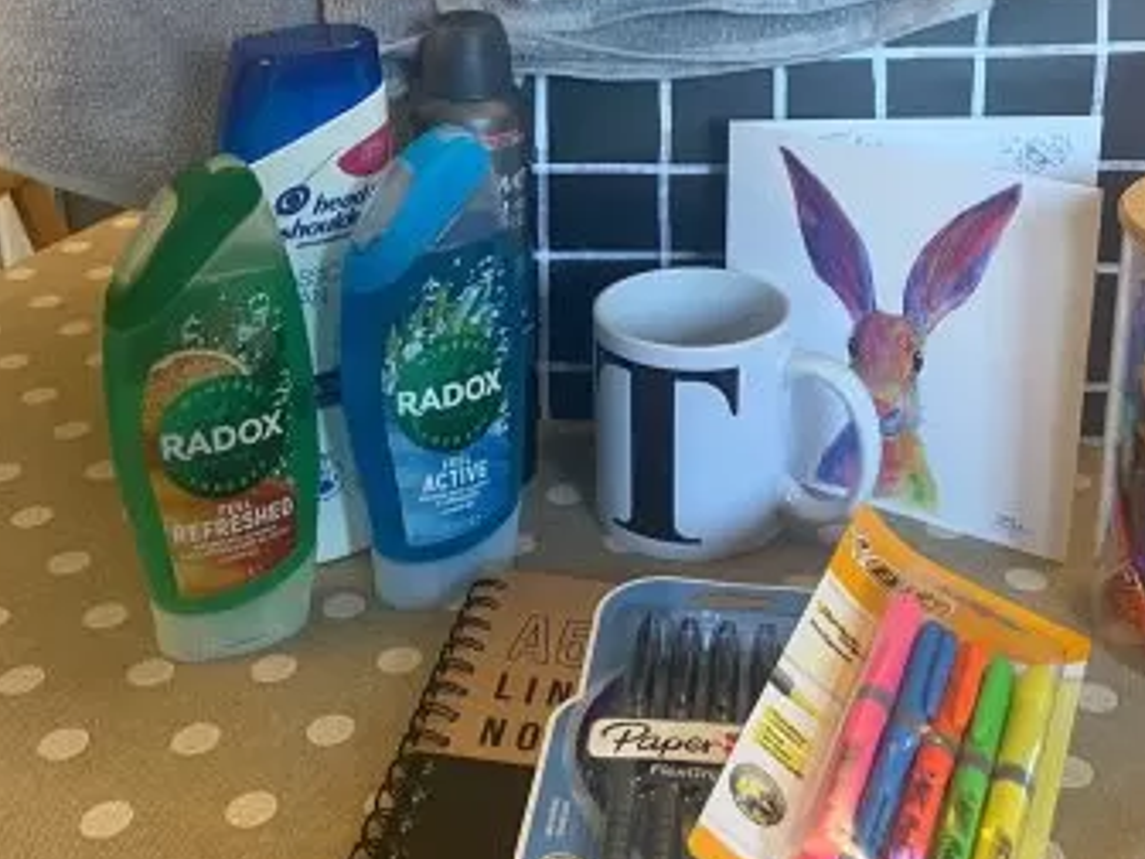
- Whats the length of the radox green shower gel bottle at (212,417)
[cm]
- 19.4 cm
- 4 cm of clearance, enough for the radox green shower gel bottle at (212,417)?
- No
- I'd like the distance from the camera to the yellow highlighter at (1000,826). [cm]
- 92.4 cm
